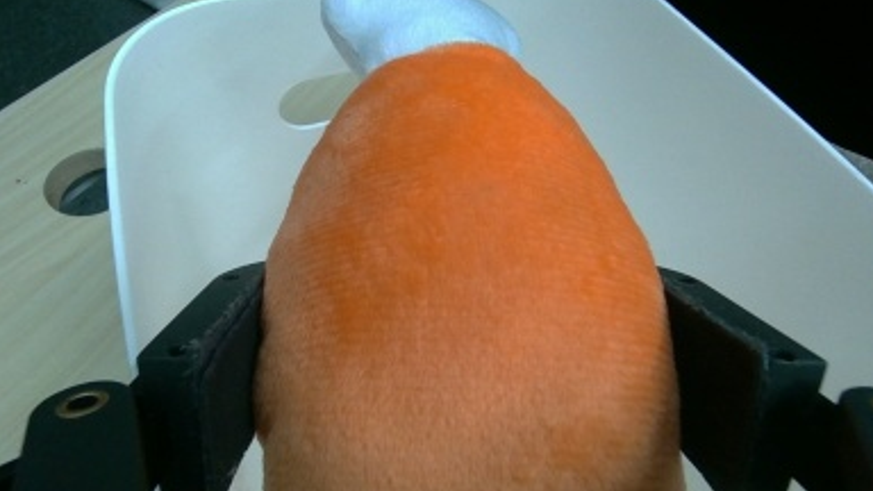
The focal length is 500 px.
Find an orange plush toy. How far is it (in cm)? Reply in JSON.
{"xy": [467, 319], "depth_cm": 6.6}
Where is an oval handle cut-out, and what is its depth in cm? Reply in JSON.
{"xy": [319, 98], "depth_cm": 33.1}
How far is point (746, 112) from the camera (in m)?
0.16
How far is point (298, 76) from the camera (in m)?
0.18
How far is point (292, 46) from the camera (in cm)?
17.5
